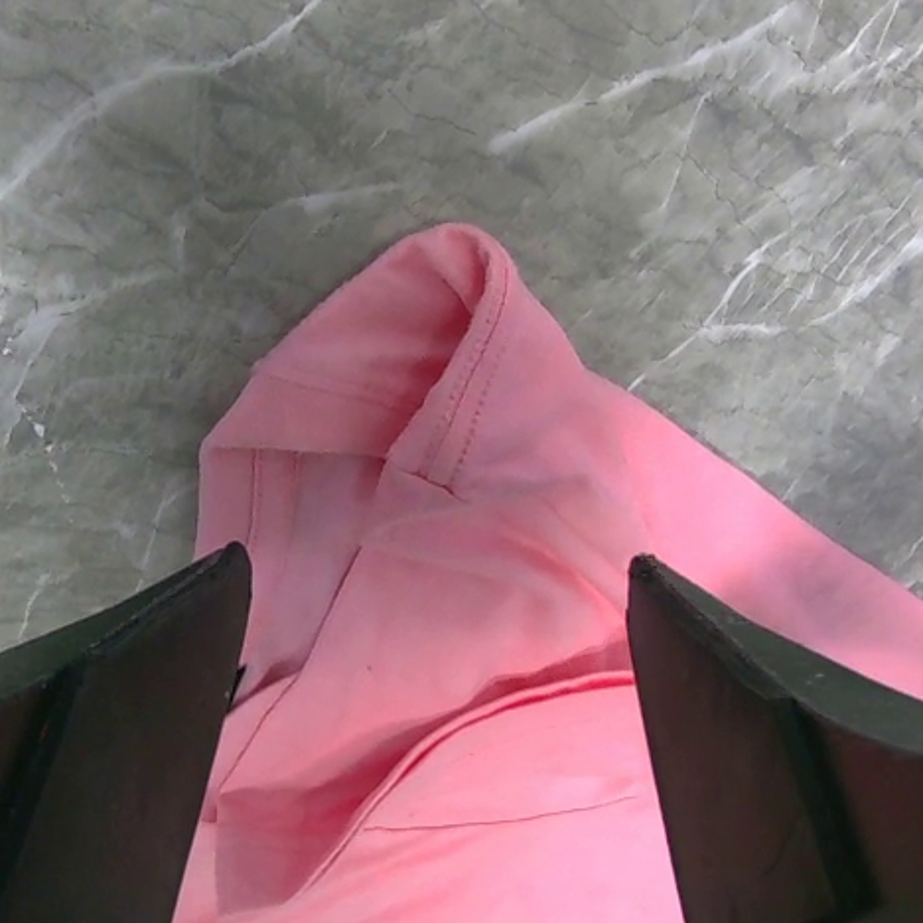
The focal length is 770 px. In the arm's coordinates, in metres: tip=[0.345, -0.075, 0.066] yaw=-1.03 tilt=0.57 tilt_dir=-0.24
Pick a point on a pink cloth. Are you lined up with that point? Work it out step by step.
Pink cloth: pixel (440, 494)
Spot straight below the gripper: (360, 462)
Offset right in the image ≈ 0.017 m
Offset up in the image ≈ -0.008 m
Image right, in the arm's axes = (cos(yaw), sin(yaw)) = (cos(-1.03), sin(-1.03)) = (0.515, -0.857)
Image up, in the arm's axes = (-sin(yaw), cos(yaw)) = (0.857, 0.515)
Move = offset right * image right + offset up * image up = 0.017 * (0.515, -0.857) + (-0.008) * (0.857, 0.515) = (0.002, -0.019) m
Target = tip + move = (0.345, -0.075) + (0.002, -0.019) = (0.347, -0.094) m
Distance to move = sqrt(0.002^2 + (-0.019)^2) = 0.019 m
Lined up (within 0.02 m)? 0.019 < 0.02, so yes
